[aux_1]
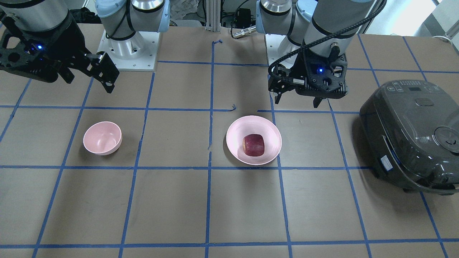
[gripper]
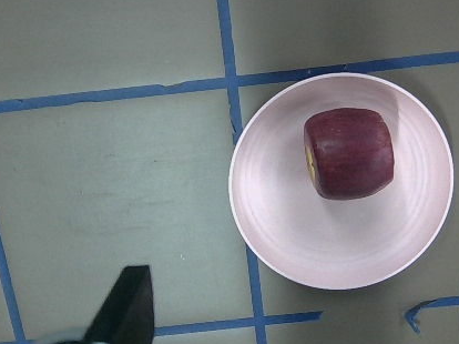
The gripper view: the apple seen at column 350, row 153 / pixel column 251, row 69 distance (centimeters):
12
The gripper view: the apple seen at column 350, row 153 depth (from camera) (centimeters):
39
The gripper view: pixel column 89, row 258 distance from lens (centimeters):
52
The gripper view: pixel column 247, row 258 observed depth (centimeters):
51
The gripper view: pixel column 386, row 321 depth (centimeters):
52
